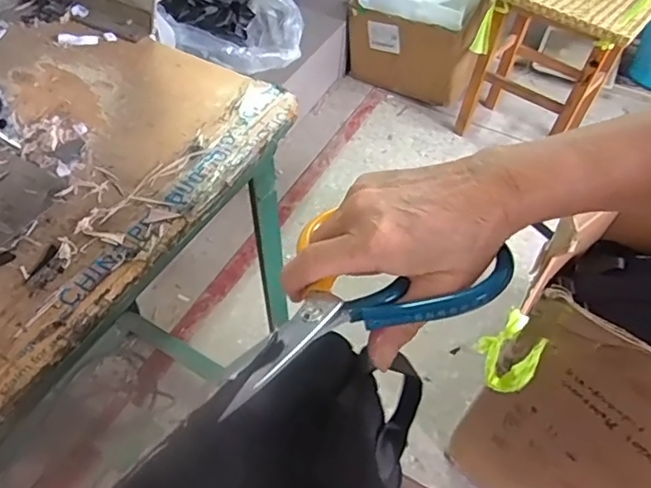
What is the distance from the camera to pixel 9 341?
31.5cm

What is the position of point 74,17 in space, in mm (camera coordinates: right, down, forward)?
(-273, -245, 546)

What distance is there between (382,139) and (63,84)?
1293 mm

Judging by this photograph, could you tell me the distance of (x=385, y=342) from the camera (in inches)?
11.05

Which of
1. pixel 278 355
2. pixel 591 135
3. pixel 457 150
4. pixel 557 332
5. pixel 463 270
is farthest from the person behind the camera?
pixel 457 150

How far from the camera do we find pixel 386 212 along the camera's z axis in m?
0.286

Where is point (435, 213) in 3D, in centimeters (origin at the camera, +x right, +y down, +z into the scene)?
(5.6, -1.7, 28.6)

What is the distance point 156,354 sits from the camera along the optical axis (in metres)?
1.109

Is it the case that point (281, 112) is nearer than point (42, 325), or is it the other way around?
point (42, 325)

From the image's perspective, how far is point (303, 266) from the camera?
0.292m

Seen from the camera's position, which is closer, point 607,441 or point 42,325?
point 42,325

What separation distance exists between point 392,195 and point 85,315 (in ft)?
0.649

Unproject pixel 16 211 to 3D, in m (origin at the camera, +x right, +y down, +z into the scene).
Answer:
(-0.219, -0.024, 0.373)

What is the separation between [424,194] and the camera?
29.5 cm

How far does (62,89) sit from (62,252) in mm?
197

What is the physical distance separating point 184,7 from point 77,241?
0.975 meters

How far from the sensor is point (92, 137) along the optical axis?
43.1 centimetres

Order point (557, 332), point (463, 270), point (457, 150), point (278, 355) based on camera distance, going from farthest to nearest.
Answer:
point (457, 150) > point (557, 332) > point (463, 270) > point (278, 355)

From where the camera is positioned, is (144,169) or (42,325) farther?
(144,169)

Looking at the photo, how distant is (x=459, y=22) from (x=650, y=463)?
1207 mm

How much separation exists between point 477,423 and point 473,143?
1.008m

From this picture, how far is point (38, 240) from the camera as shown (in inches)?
14.30

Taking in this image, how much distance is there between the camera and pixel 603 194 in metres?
0.305
